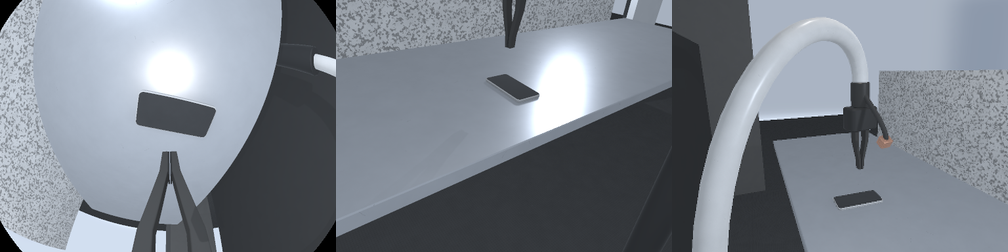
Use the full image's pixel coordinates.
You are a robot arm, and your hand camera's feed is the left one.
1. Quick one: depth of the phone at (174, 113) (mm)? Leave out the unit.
214
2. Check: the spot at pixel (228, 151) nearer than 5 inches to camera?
no
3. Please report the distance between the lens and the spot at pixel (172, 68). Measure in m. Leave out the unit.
0.182
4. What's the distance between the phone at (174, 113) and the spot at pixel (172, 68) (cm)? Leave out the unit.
8.0
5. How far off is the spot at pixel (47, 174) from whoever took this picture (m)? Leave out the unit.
0.316
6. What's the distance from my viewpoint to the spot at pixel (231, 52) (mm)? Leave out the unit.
161
